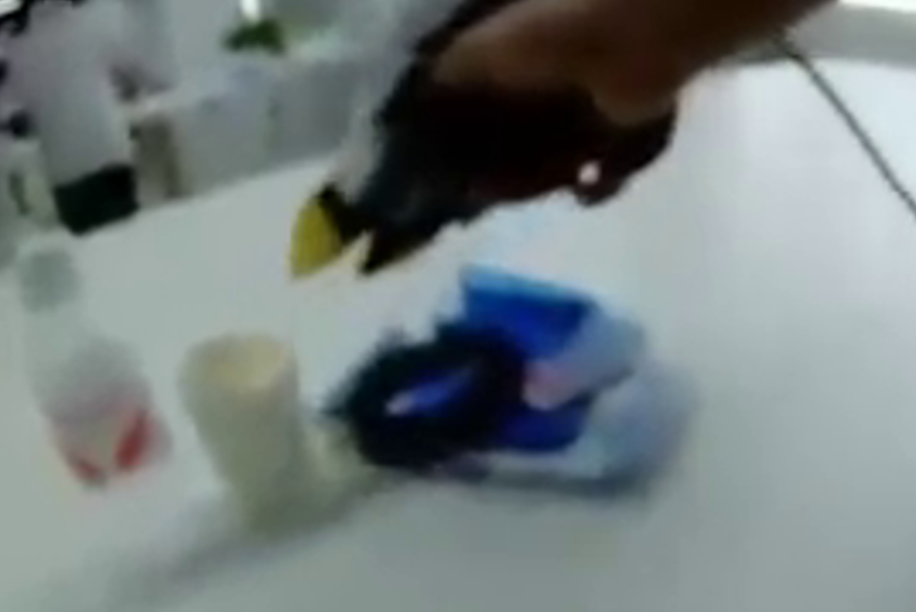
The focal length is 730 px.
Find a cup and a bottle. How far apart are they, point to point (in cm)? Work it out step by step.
Cup: pixel (237, 377), depth: about 34.7 cm
Bottle: pixel (87, 377), depth: about 29.5 cm
Gap across the image: about 5.8 cm
Depth gap = 34.7 - 29.5 = 5.2 cm
Straight-line distance = sqrt(gap across the image^2 + depth gap^2) = sqrt(5.8^2 + 5.2^2) = 7.8 cm
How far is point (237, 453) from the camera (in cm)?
35.6
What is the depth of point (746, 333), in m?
0.49
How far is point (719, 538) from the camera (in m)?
0.33
